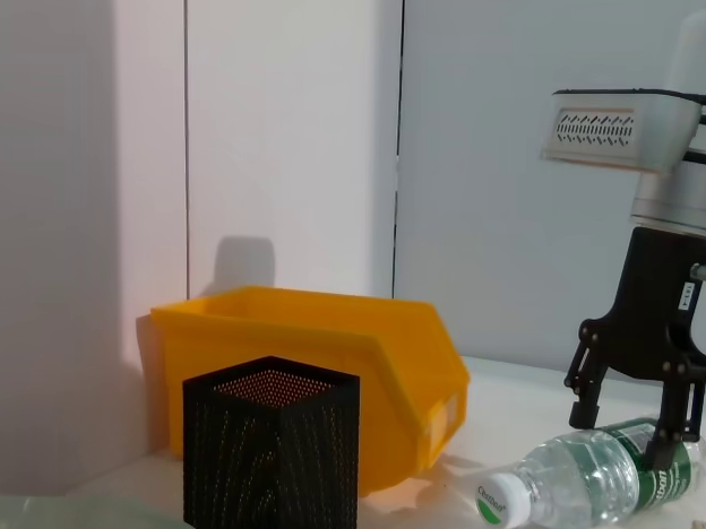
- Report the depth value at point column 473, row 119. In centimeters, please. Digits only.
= 86.3
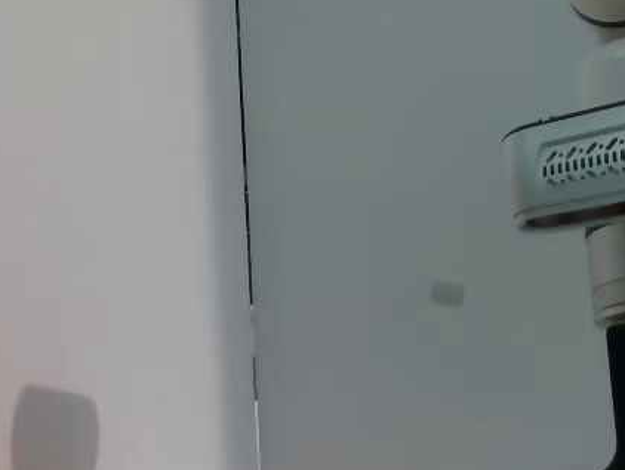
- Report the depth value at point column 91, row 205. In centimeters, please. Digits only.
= 68.7
